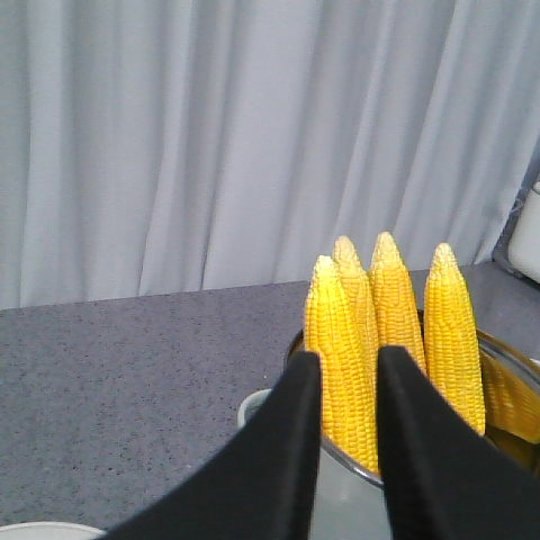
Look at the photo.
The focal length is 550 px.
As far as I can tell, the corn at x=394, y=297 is 496 millimetres from the camera.
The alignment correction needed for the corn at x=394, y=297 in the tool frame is 48 millimetres to the right and 152 millimetres down.
